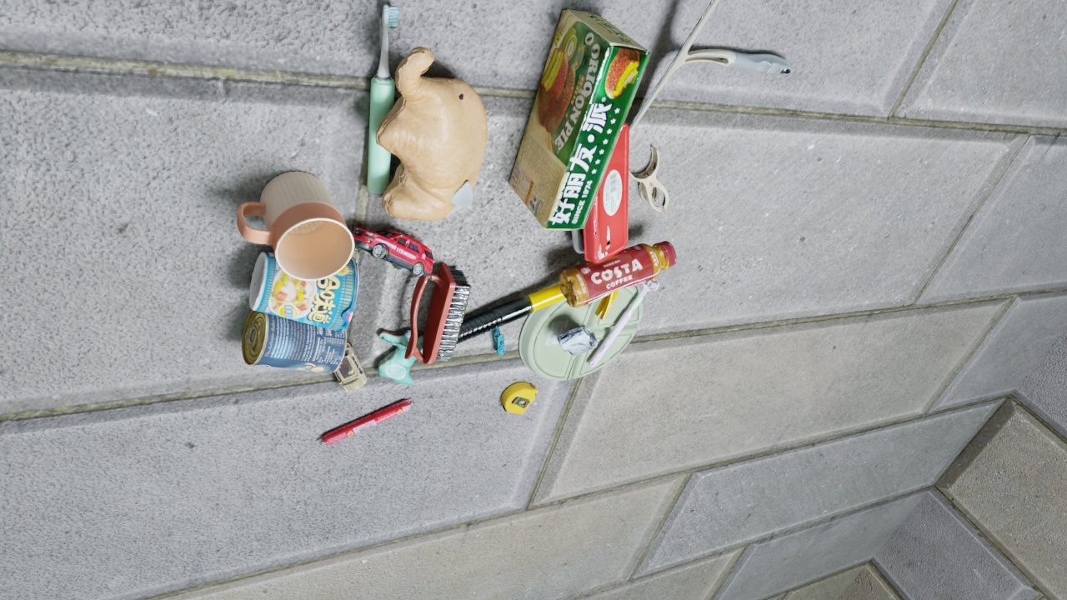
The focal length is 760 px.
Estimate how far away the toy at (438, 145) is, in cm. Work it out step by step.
Endpoints: (434, 56), (387, 213)
Actual span ≈ 18.5 cm
Span in pixels = sqrt((434 - 387)^2 + (213 - 56)^2) = 164 px
Distance from the camera = focal length * actual span / span in pixels = 760 * 18.5 / 164 = 85.7 cm
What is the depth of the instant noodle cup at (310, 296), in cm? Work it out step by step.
Endpoints: (249, 291), (358, 291)
Actual span ≈ 13.2 cm
Span in pixels = 358 - 249 = 109 px
Distance from the camera = focal length * actual span / span in pixels = 760 * 13.2 / 109 = 92.0 cm
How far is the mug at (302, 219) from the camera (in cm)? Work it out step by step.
Endpoints: (266, 184), (338, 271)
Actual span ≈ 12.6 cm
Span in pixels = sqrt((338 - 266)^2 + (271 - 184)^2) = 113 px
Distance from the camera = focal length * actual span / span in pixels = 760 * 12.6 / 113 = 84.7 cm
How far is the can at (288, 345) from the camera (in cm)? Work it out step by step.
Endpoints: (242, 337), (344, 355)
Actual span ≈ 13.2 cm
Span in pixels = sqrt((344 - 242)^2 + (355 - 337)^2) = 104 px
Distance from the camera = focal length * actual span / span in pixels = 760 * 13.2 / 104 = 96.5 cm
